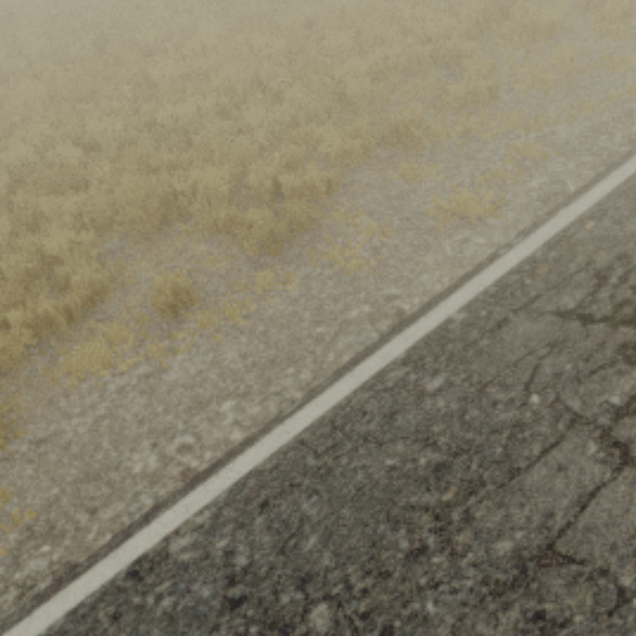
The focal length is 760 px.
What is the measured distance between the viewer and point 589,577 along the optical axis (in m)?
4.45

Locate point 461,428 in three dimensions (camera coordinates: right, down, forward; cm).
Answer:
(94, 71, 535)

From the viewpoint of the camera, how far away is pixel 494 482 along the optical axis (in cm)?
499

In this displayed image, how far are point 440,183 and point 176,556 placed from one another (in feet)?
15.5

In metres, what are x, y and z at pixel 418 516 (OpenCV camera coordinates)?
(0.59, 1.17, 4.90)

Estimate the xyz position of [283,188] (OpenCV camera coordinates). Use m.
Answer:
(-0.38, -1.41, 8.00)

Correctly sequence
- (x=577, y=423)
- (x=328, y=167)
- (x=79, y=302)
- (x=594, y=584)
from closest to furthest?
(x=594, y=584) → (x=577, y=423) → (x=79, y=302) → (x=328, y=167)

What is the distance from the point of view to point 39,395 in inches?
255

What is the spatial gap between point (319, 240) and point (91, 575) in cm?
381

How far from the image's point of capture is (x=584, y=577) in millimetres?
4456

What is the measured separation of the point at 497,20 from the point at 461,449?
8.01m

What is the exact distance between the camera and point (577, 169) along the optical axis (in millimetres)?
7754

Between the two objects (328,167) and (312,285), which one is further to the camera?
(328,167)

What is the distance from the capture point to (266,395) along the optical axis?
6.08 metres

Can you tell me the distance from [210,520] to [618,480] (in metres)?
2.53

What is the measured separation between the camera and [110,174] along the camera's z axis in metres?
8.62

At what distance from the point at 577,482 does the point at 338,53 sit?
307 inches

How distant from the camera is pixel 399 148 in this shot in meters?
8.62

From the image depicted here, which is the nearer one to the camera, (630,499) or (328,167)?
(630,499)

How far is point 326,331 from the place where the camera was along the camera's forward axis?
6.56 m

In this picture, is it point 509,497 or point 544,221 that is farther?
point 544,221

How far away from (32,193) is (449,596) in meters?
6.83

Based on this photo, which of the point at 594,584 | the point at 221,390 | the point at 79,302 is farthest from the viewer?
the point at 79,302
